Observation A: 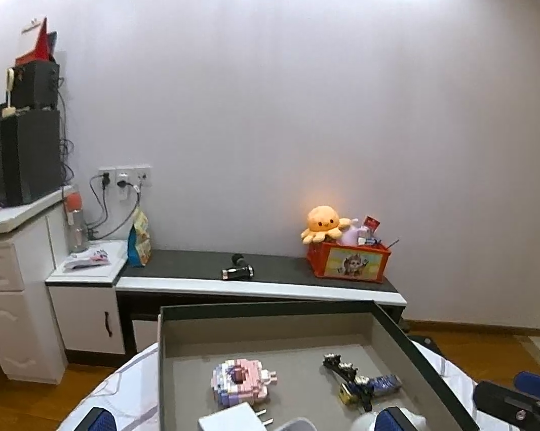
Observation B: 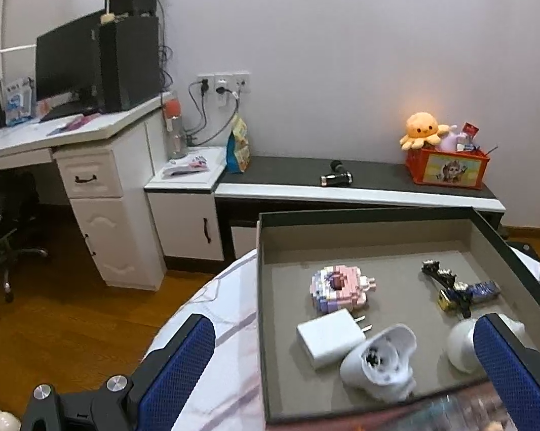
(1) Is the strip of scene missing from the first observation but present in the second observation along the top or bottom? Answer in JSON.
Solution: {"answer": "bottom"}
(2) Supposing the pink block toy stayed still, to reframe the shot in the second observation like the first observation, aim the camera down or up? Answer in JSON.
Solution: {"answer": "up"}
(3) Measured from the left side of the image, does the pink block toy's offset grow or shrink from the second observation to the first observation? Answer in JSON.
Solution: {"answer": "shrink"}
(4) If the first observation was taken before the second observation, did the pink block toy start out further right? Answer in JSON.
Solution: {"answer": "no"}
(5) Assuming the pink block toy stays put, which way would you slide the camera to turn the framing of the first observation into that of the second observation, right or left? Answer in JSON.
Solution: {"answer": "left"}
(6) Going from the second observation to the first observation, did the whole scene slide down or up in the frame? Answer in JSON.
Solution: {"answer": "down"}
